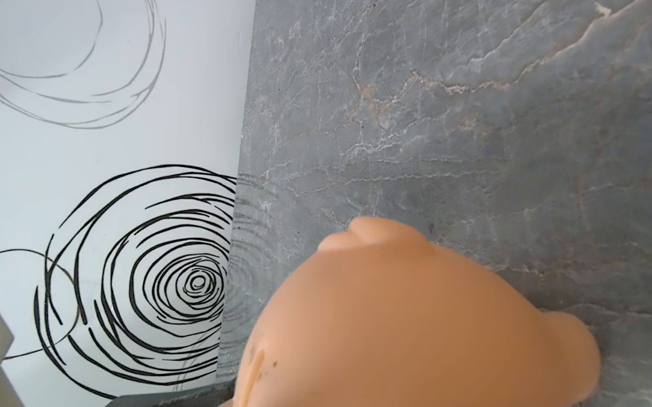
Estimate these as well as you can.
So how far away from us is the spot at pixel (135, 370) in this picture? That's 55.7 cm.
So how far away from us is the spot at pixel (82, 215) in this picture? That's 50.8 cm.
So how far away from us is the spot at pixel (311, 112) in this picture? That's 33.3 cm.
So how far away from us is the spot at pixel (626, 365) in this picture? That's 10.9 cm.
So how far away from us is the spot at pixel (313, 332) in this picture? That's 9.4 cm.
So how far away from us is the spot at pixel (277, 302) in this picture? That's 10.7 cm.
